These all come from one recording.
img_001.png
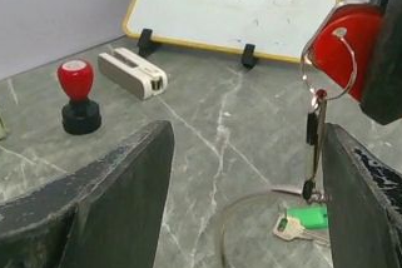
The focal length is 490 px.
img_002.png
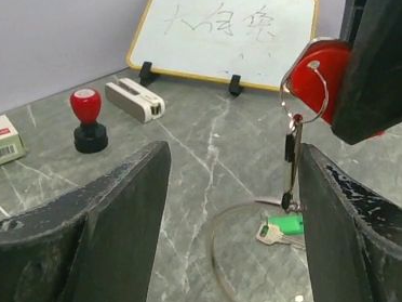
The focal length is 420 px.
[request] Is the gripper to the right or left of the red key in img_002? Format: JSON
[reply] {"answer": "left"}
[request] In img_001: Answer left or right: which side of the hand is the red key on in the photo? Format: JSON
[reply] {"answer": "right"}
